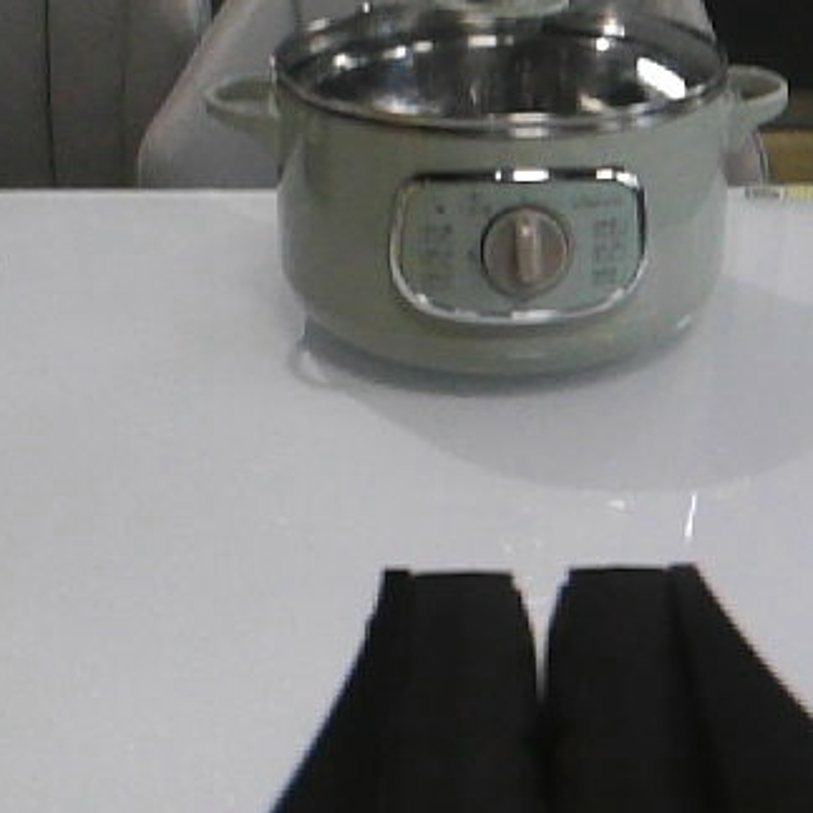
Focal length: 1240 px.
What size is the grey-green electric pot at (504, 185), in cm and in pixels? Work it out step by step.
Real size ≈ 25.2 cm
Edges: (293, 285), (723, 60)
Size in pixels = √((723 - 293)² + (285 - 60)²) = 485 px
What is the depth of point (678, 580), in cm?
12.6
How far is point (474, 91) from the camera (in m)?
0.610
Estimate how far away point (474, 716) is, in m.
0.105
